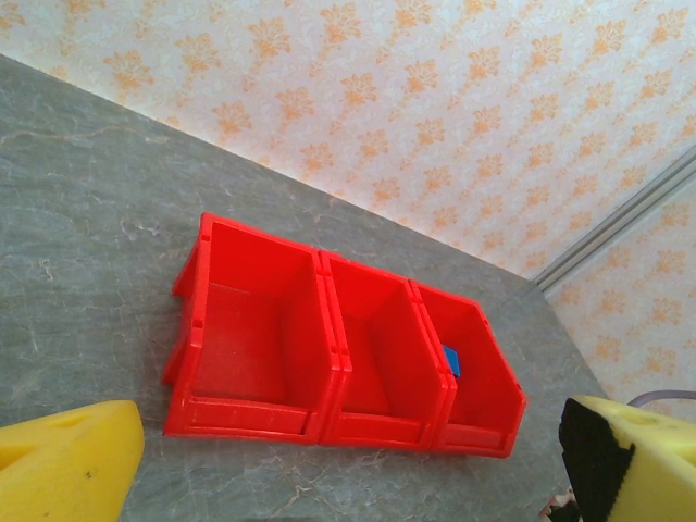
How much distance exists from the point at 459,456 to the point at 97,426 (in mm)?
457

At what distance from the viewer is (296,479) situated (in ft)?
1.128

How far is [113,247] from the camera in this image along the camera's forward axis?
1.305ft

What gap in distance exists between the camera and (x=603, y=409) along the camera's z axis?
0.081m

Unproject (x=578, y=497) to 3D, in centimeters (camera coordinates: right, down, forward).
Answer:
(4.9, 4.9, 8.8)

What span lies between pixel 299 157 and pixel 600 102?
20.06 inches

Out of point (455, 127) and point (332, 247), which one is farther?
point (455, 127)

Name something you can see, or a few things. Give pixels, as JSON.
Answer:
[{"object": "lone blue lego", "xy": [451, 362]}]

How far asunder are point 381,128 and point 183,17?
313 mm

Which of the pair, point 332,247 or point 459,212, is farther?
point 459,212

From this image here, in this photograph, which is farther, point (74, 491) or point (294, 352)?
point (294, 352)

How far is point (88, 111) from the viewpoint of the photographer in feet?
1.674

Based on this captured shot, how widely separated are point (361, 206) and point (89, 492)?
69.3cm

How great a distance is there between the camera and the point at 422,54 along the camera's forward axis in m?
0.607

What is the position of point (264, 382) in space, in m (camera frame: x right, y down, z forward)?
(-0.070, 0.108, 0.386)

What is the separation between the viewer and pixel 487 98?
670 millimetres

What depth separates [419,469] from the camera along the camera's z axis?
0.420 meters

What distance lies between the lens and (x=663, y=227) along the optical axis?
822 mm
